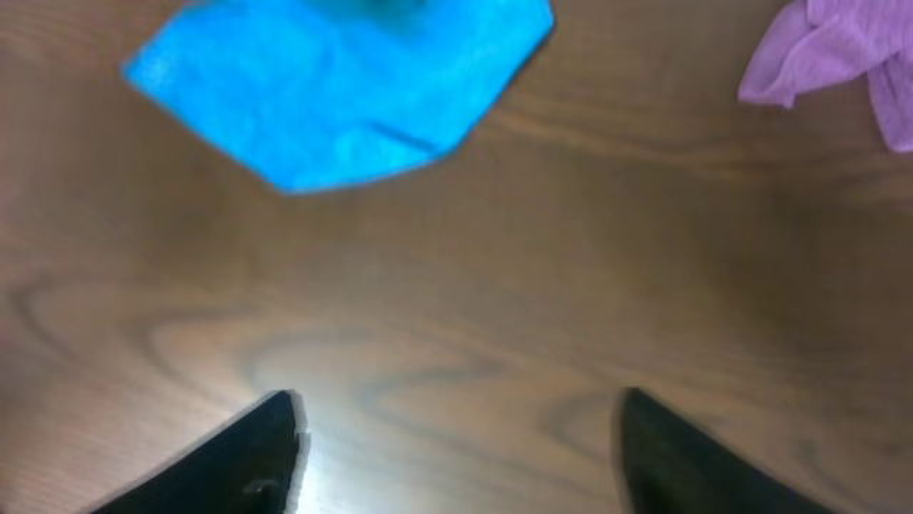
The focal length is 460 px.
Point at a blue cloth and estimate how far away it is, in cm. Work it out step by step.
Pixel: (334, 90)
Edges: (149, 96), (497, 96)
Apparent span = 497 - 149 = 348 px
Real span ≈ 30.9 cm
Distance = focal length × real span / apparent span = 460 × 30.9 / 348 = 40.8 cm
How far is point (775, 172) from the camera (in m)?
0.361
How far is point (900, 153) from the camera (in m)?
0.357
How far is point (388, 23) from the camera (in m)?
0.413
